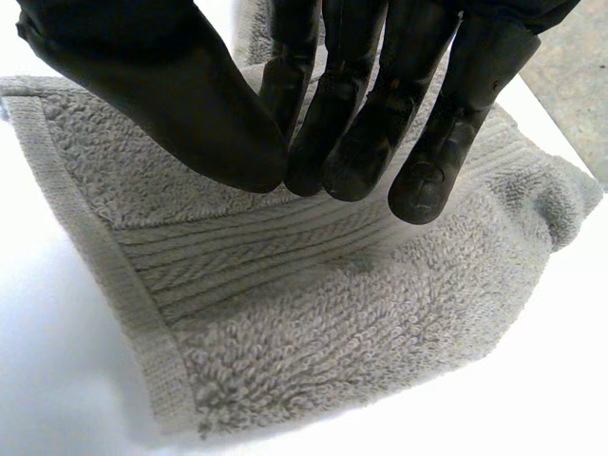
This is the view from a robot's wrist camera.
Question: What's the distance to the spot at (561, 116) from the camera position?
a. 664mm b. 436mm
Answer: a.

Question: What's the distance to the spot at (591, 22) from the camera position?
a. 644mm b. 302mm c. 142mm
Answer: a.

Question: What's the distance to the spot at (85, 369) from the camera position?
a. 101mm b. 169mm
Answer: a.

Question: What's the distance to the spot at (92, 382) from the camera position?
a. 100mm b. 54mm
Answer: a.

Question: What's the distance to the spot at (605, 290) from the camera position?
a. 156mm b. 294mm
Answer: b.

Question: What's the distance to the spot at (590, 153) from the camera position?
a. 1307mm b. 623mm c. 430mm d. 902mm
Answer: b.

